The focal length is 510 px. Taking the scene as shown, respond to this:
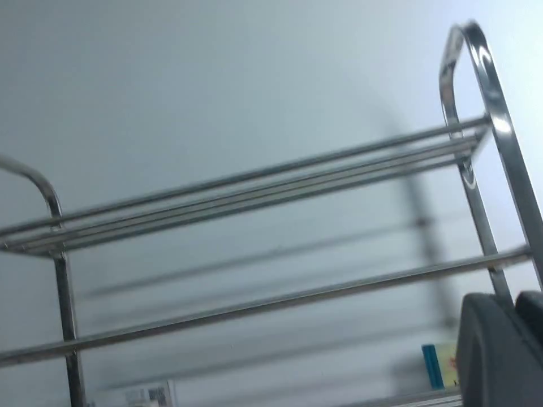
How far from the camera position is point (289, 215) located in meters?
0.697

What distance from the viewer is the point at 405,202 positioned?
675 millimetres

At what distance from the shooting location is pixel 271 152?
0.735m

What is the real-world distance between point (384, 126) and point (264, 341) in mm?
338

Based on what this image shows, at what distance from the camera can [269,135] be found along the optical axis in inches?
29.24

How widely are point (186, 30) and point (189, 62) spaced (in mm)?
56

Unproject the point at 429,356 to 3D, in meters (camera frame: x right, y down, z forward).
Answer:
(0.189, 0.184, 0.604)

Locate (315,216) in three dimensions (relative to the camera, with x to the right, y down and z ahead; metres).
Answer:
(0.059, 0.017, 0.691)

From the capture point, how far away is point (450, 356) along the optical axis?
0.595m

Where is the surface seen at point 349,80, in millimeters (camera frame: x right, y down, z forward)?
(114, -179, 743)

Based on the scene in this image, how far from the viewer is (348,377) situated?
64.4 centimetres

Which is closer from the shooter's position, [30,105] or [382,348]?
[382,348]

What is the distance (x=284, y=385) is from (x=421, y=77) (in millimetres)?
463

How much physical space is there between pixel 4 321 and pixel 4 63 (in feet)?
1.361

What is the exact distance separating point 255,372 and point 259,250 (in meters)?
0.159

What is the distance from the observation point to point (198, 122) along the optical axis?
76.9 centimetres

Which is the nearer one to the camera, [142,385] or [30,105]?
[142,385]

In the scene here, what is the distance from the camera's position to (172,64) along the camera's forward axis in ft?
2.636

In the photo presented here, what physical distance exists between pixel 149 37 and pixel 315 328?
0.517m

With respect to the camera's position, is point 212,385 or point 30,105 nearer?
point 212,385

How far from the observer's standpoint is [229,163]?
29.23 inches
